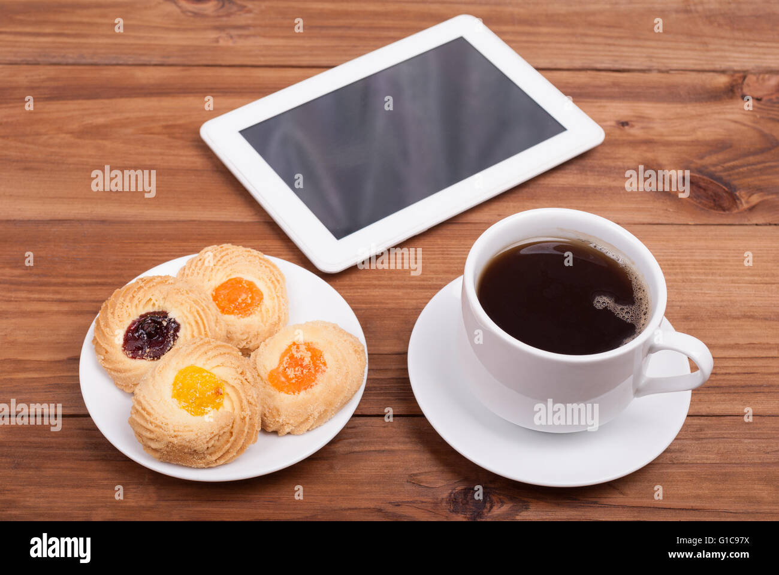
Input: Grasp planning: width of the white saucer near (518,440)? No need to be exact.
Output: About 0.13m
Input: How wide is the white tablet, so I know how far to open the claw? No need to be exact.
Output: About 0.11m
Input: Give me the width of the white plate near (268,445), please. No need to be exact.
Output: About 0.13m
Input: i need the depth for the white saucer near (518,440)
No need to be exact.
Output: About 0.57m
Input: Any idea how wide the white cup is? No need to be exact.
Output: About 0.10m
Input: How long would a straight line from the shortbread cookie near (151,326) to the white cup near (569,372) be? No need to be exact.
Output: About 0.21m
